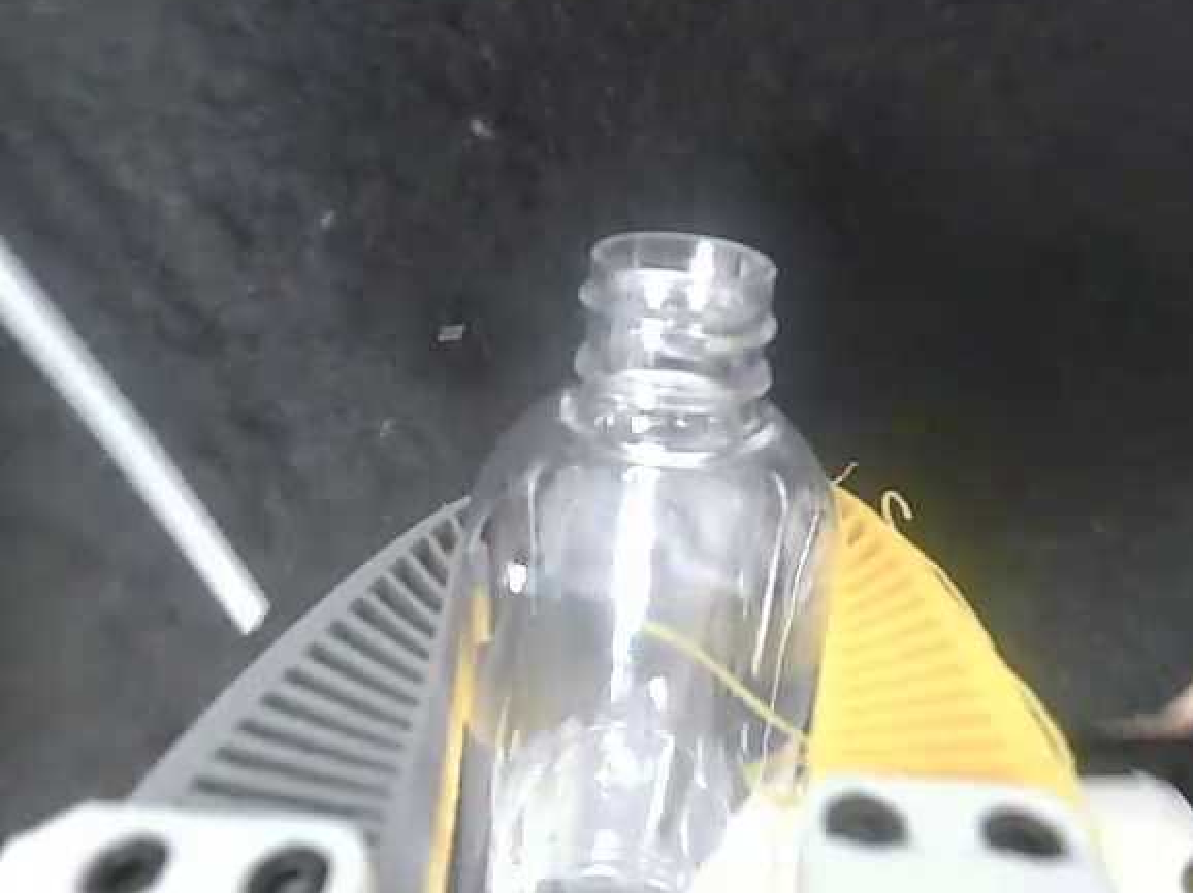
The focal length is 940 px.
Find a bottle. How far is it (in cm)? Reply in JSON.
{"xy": [653, 508], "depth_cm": 10.3}
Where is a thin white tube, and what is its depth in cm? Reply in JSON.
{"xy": [29, 316], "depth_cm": 14.4}
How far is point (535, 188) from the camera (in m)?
0.134
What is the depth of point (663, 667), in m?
0.101
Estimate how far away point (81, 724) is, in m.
0.175
